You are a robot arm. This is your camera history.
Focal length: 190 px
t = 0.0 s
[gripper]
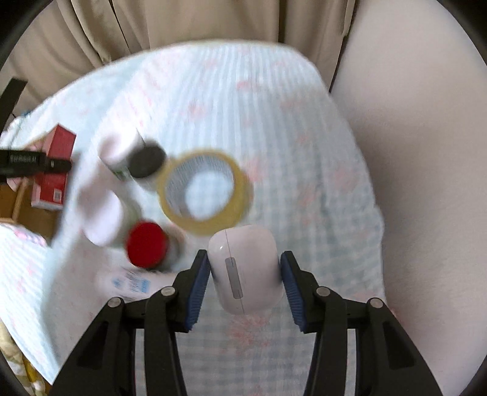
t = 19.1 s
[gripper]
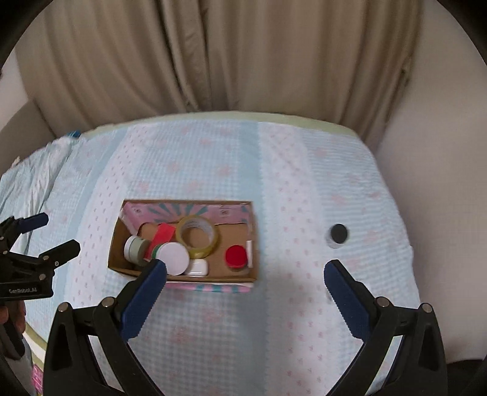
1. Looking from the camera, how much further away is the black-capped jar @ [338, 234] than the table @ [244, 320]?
Approximately 68mm.
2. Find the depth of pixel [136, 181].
Approximately 530mm.
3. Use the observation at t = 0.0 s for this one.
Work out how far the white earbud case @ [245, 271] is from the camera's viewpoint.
Approximately 113mm.
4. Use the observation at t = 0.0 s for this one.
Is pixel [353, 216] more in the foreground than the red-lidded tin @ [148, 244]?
Nope.
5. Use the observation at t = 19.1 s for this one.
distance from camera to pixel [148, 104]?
Approximately 712mm.
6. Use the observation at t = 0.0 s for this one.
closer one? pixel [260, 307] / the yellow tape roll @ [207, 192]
Pixel [260, 307].
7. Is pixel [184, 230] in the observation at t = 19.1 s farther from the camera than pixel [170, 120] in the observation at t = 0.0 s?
Yep.
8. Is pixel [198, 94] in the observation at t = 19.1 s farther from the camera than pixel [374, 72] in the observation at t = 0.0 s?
Yep.
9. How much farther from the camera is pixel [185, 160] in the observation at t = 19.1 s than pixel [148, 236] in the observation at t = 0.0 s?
400mm.
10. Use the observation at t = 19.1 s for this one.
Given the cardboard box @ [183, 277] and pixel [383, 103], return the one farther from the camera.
Pixel [383, 103].
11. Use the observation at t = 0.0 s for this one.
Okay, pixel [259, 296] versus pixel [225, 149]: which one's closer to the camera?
Pixel [259, 296].
